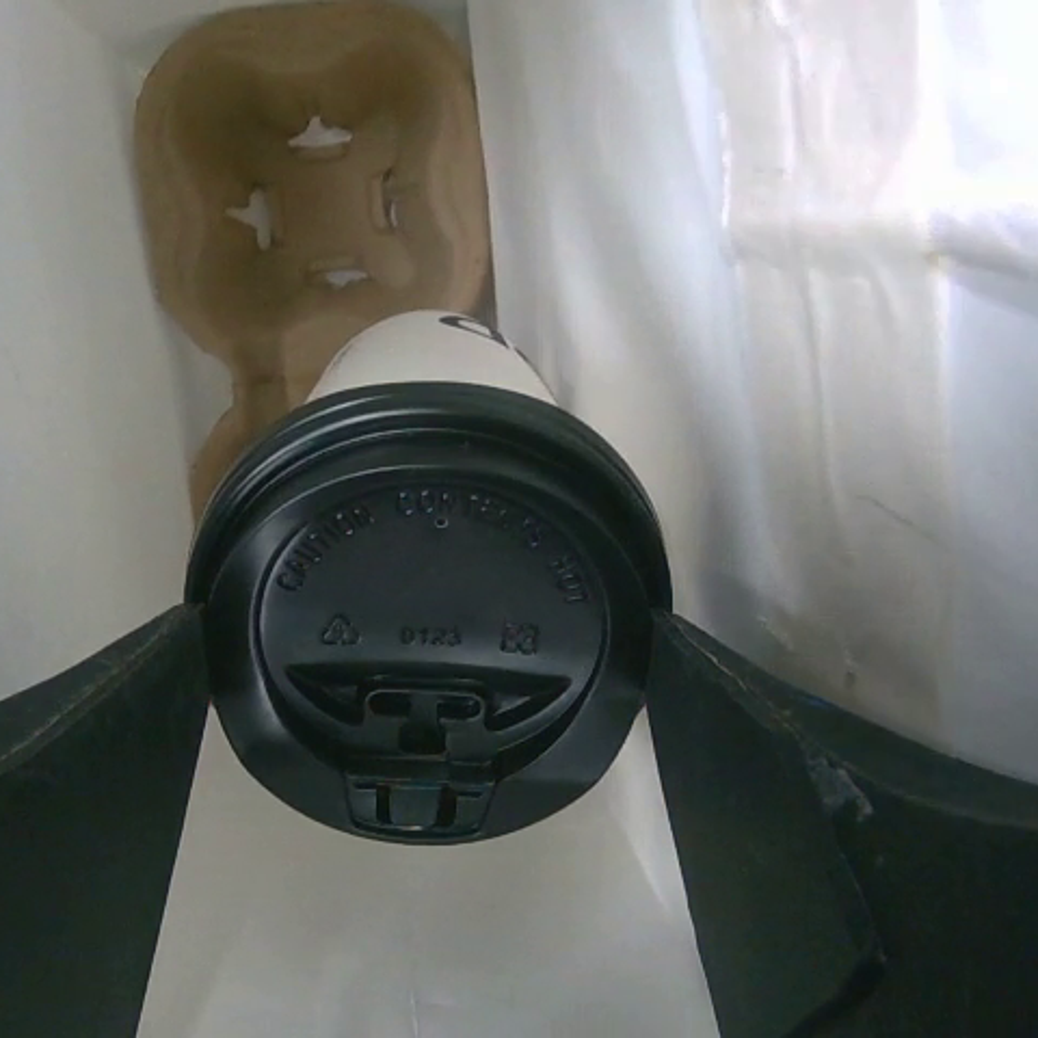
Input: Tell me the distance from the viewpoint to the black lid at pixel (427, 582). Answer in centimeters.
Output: 13.3 cm
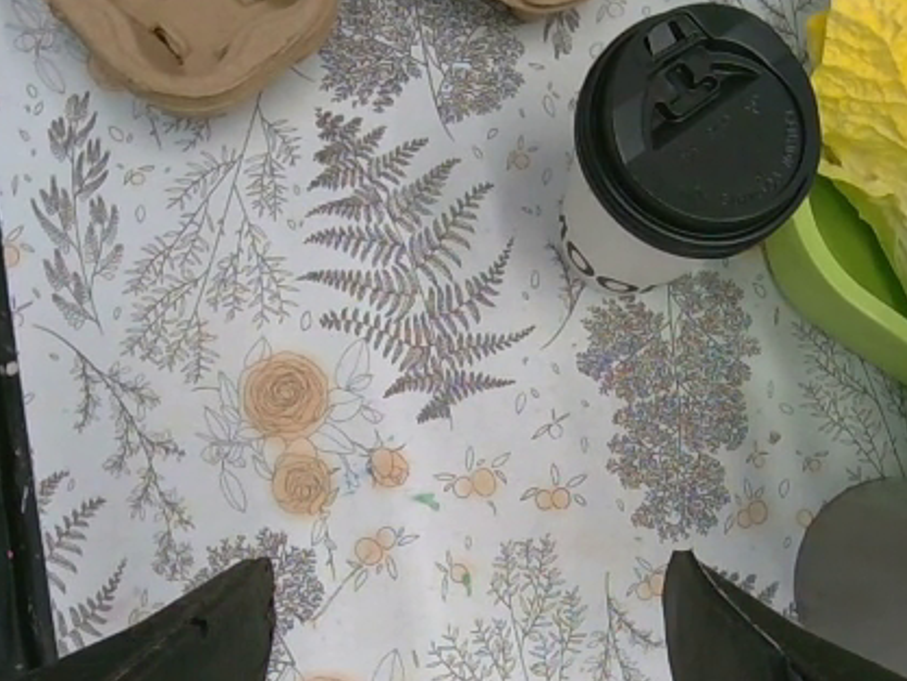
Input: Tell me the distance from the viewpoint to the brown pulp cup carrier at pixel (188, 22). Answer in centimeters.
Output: 37.9 cm
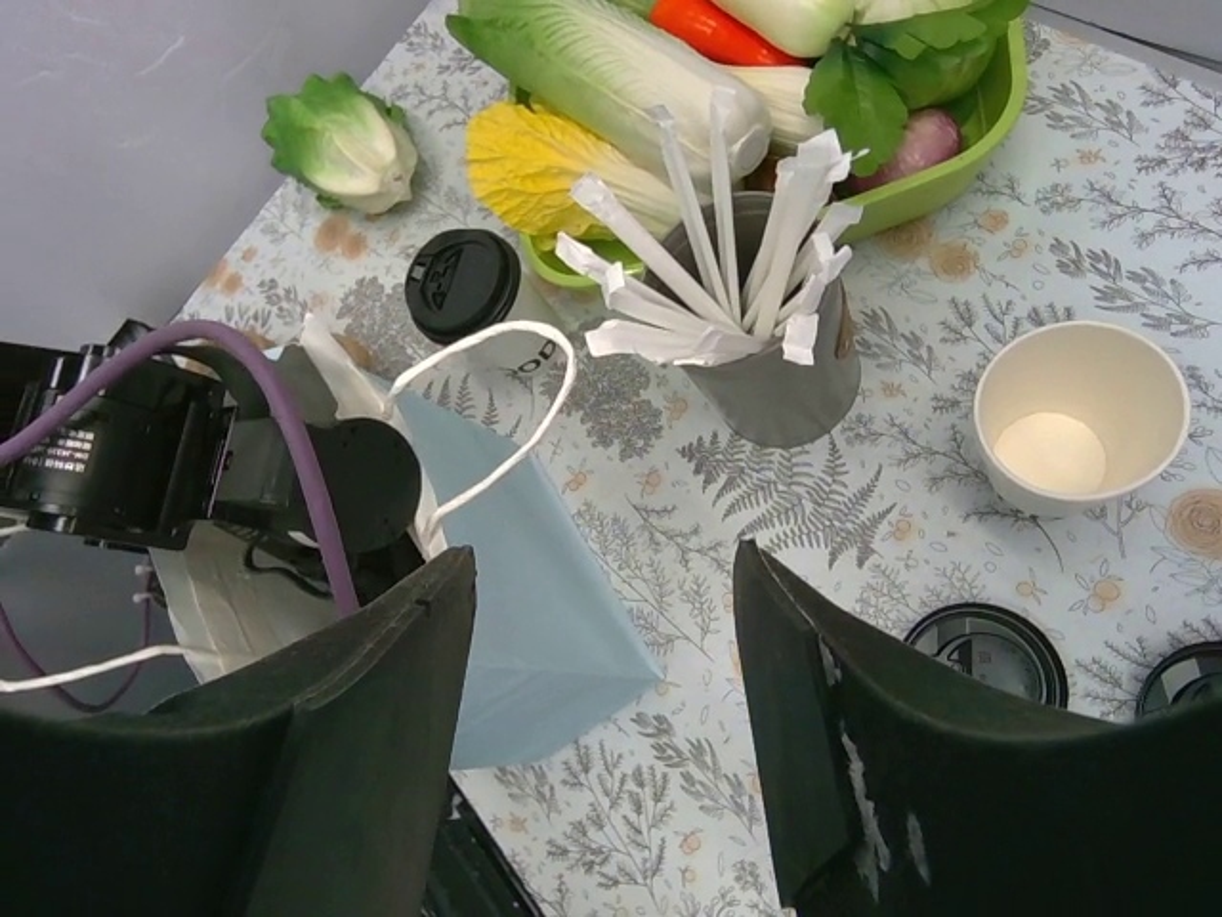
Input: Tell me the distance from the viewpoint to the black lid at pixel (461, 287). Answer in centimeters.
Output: 52.9 cm
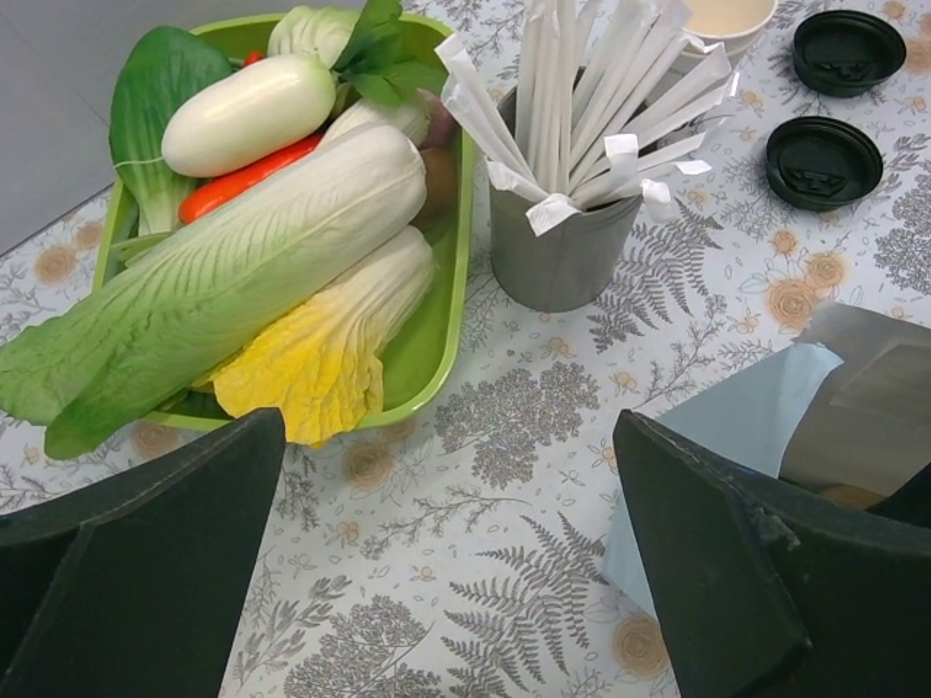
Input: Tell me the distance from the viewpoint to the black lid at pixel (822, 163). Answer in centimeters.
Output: 48.4 cm
